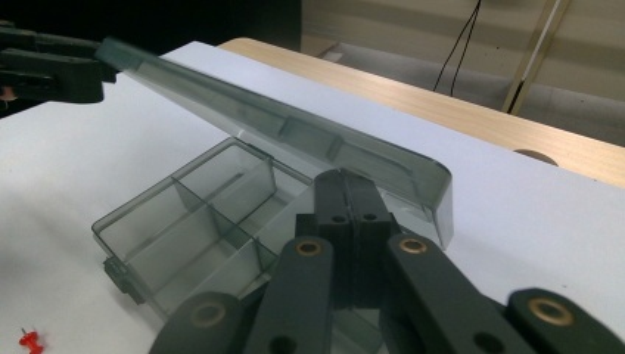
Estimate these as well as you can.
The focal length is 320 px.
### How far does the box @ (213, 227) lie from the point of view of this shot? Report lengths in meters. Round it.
Close to 0.24 meters.

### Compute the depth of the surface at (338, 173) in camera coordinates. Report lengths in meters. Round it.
Approximately 0.11 meters.

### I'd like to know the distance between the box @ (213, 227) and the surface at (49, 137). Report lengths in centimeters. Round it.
Somewhere around 28 centimeters.

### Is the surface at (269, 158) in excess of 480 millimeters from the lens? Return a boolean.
False

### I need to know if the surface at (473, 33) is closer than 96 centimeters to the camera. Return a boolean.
False

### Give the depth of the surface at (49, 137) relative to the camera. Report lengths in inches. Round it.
It's about 14 inches away.

